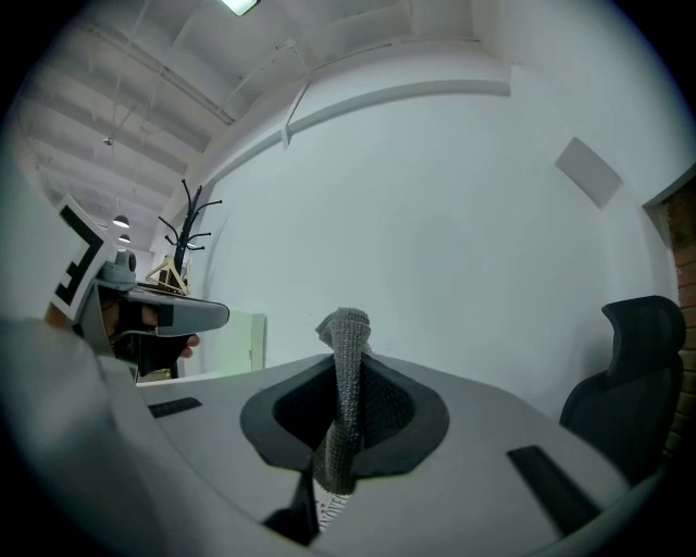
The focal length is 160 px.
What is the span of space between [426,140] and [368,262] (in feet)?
1.729

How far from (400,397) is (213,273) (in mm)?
1228

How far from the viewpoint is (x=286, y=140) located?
823 millimetres

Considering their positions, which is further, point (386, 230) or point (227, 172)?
point (227, 172)

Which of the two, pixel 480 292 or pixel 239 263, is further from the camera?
pixel 239 263

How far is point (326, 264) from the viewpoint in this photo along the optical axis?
0.546 m

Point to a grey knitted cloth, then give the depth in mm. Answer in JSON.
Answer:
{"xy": [349, 349], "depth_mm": 95}

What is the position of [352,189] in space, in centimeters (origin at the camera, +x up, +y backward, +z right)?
(31.5, -56.5, 1.3)

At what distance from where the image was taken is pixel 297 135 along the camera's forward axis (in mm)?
823

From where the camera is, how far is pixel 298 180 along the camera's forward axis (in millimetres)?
702

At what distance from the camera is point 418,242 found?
443 mm

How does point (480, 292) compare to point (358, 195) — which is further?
point (358, 195)

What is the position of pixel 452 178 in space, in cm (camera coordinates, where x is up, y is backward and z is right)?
(30.8, -43.1, 32.9)

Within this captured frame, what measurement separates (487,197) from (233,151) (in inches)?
75.11

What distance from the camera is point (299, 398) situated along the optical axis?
6.5cm

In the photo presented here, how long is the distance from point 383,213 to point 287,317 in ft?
1.601

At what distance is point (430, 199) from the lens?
45.0 centimetres

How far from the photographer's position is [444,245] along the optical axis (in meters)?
0.413
